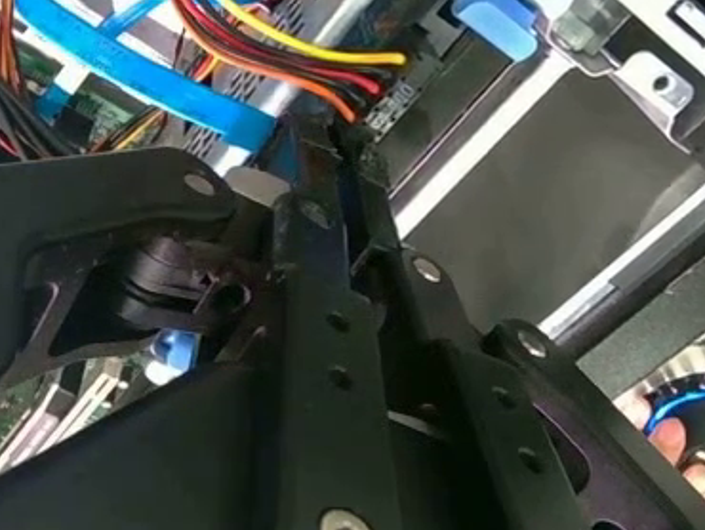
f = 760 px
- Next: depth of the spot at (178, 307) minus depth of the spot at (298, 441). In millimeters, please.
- 38 mm.
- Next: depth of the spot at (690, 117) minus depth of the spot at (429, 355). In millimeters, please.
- 50 mm.
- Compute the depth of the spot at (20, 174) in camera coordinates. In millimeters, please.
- 88 mm.
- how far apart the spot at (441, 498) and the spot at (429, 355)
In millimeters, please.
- 24 mm.
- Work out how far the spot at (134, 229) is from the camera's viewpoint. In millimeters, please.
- 96 mm.
